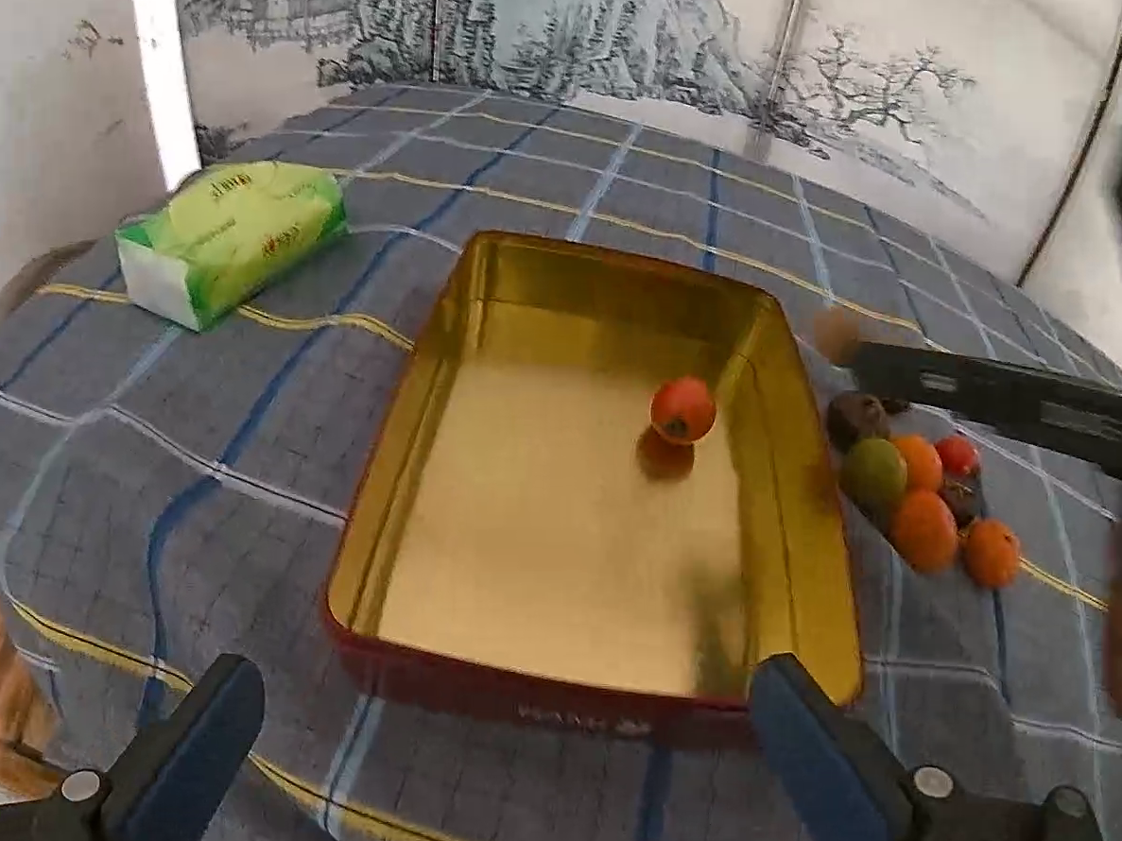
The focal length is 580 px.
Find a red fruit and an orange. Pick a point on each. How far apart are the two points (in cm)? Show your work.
Red fruit: pixel (681, 410), depth ≈ 26.2 cm
Orange: pixel (923, 534), depth ≈ 22.7 cm
Difference in the image plane ≈ 13.1 cm
Depth difference = 26.2 − 22.7 = 3.5 cm
Total distance = √(difference in the image plane² + depth difference²) = √(13.1² + 3.5²) = 13.6 cm
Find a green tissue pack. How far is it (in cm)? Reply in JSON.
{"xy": [246, 222], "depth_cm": 29.5}
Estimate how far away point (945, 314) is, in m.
0.433
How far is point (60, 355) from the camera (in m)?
0.285
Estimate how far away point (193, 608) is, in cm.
18.9
